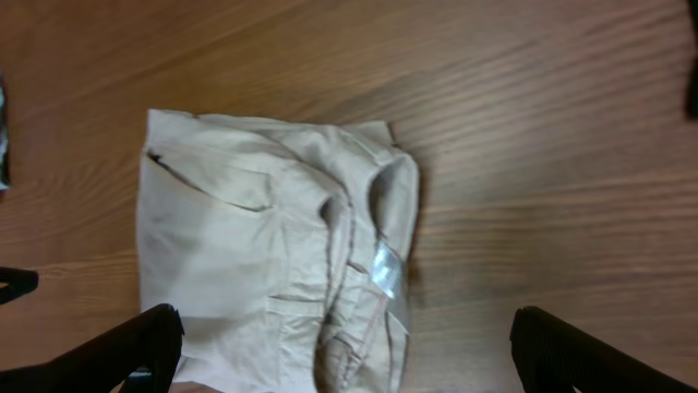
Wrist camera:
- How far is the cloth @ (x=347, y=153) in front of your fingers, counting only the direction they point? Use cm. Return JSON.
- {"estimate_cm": 18.1}
